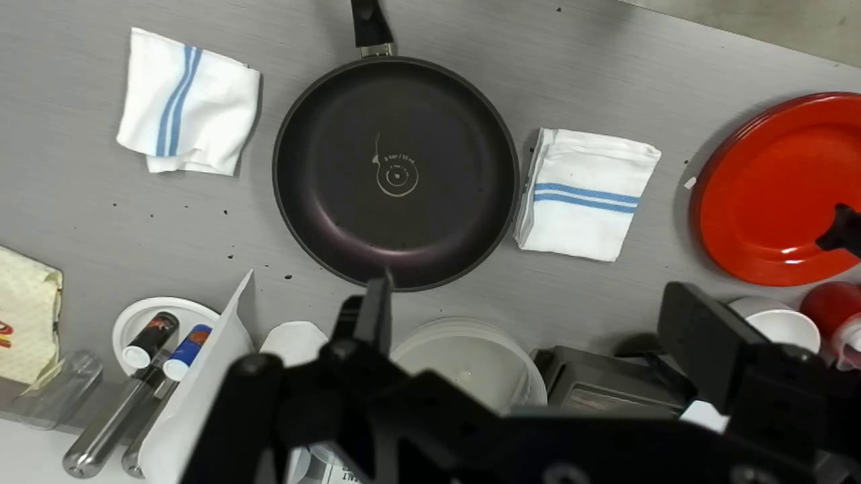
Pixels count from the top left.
[request] In image coordinates, is the pan at x=395, y=172 located right or left of the kitchen cloth at x=190, y=111?
[reply] Right
[request] Is the kitchen cloth at x=190, y=111 more than 300 millimeters wide from edge to edge? (Y/N)
[reply] N
